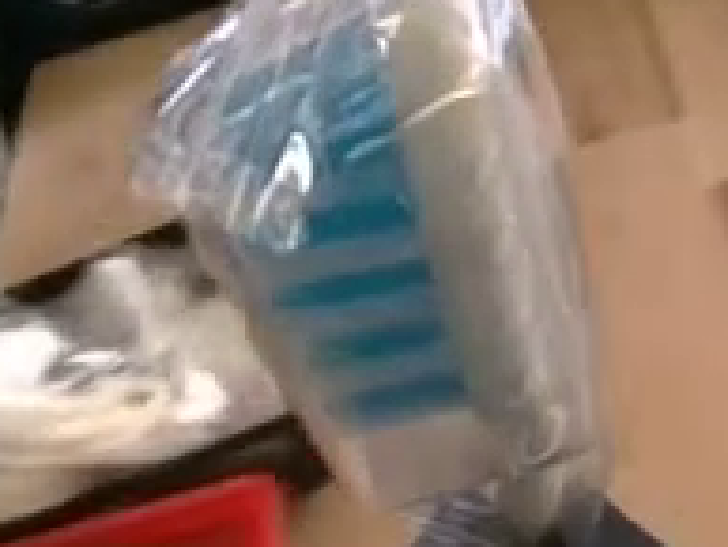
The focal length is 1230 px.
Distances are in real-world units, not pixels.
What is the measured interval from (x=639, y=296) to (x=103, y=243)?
0.792ft

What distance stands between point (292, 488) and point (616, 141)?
189 millimetres

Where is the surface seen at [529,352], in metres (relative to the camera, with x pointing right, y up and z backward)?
(0.012, -0.006, -0.087)

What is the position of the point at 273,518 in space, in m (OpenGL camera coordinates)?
(-0.025, -0.068, -0.339)

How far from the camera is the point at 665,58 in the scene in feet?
1.64

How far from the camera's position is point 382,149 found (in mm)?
84

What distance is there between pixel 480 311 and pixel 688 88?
0.42 metres

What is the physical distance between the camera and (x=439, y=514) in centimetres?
9.4

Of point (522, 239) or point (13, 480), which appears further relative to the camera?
point (13, 480)

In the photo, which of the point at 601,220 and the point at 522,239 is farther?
the point at 601,220

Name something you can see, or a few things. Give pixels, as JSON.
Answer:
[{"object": "clear-wrapped stick", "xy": [390, 247]}]

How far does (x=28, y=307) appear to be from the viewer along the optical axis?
416mm

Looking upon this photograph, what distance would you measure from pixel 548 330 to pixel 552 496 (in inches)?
0.52

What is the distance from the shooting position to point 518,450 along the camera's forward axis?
0.295 feet

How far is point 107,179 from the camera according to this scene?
0.57 meters

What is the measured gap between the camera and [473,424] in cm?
9.0

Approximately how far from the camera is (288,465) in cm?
38.6
